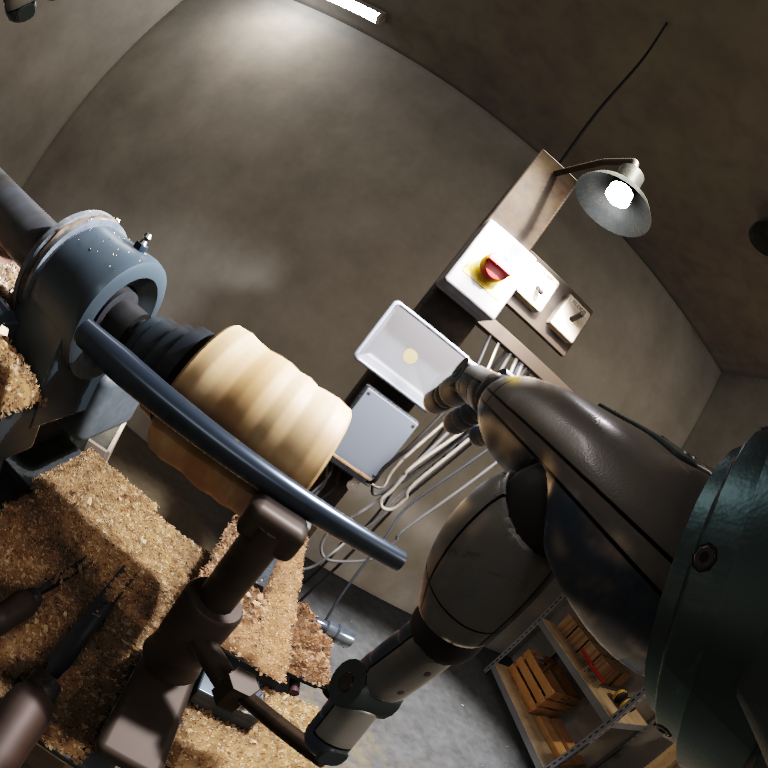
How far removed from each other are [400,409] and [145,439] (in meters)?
1.905

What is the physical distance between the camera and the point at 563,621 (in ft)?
6.359

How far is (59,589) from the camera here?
21.4cm

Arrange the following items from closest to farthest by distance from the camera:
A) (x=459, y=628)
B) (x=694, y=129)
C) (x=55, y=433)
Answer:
(x=459, y=628) → (x=55, y=433) → (x=694, y=129)

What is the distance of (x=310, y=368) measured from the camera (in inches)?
77.24

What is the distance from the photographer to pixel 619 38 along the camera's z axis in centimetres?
88.8

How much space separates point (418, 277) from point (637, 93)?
140.8cm

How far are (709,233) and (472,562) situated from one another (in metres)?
2.258

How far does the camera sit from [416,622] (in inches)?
3.66

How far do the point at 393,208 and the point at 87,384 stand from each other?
1885mm

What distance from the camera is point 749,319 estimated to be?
1597 mm

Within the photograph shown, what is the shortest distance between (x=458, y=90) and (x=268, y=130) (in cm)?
111.8

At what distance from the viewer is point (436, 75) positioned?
180.4 centimetres

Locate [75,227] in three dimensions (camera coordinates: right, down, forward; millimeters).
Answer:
(-227, -115, 211)

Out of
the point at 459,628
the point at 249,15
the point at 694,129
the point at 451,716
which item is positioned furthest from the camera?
the point at 249,15

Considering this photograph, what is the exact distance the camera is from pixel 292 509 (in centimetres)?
21.3

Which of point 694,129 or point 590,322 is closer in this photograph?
point 694,129

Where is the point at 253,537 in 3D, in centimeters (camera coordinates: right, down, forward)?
(-7.1, 8.3, 19.4)

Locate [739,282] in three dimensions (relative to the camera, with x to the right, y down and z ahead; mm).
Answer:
(1934, -552, 1472)

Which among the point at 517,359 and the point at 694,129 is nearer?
the point at 517,359

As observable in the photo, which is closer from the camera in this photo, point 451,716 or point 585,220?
point 451,716

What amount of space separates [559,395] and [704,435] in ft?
9.964

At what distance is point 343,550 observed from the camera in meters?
2.105
